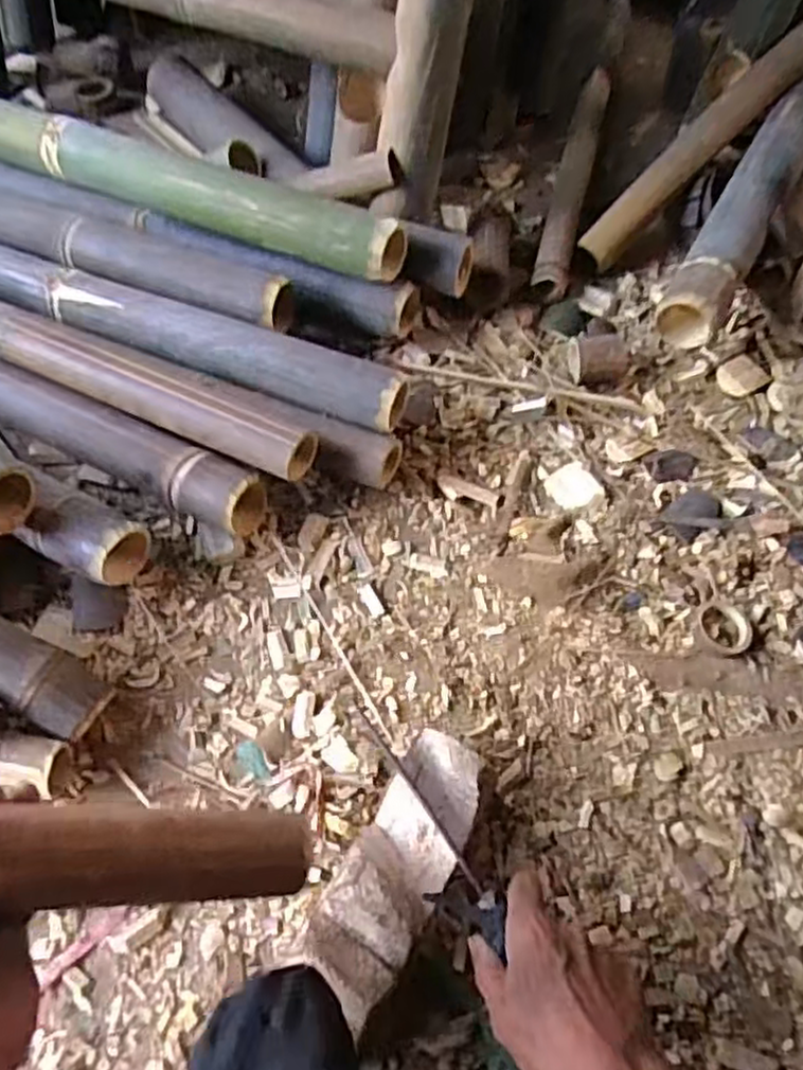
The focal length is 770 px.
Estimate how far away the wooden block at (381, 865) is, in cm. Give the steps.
Endpoints: (462, 744), (333, 991)
True size: about 20.9 cm
Apparent size = sqrt((462 - 333)^2 + (991 - 744)^2) = 279 px
Distance = focal length * true size / apparent size = 770 * 20.9 / 279 = 57.7 cm
